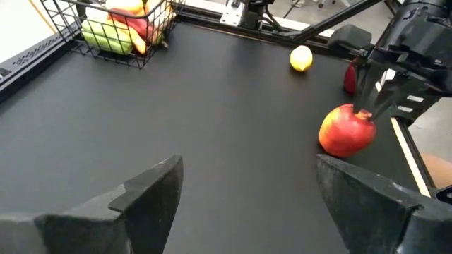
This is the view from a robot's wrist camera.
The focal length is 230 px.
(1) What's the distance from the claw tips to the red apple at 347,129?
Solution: roughly 30.1 centimeters
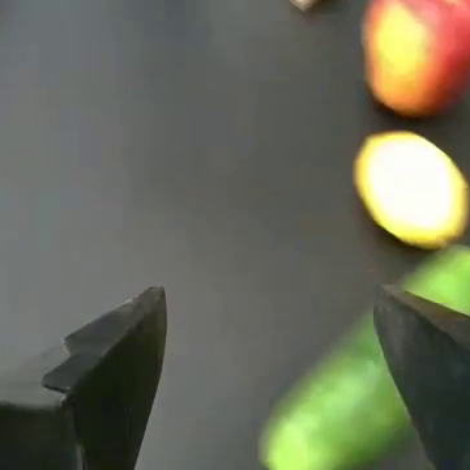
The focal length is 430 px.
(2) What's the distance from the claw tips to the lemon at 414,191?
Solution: roughly 16.7 centimeters
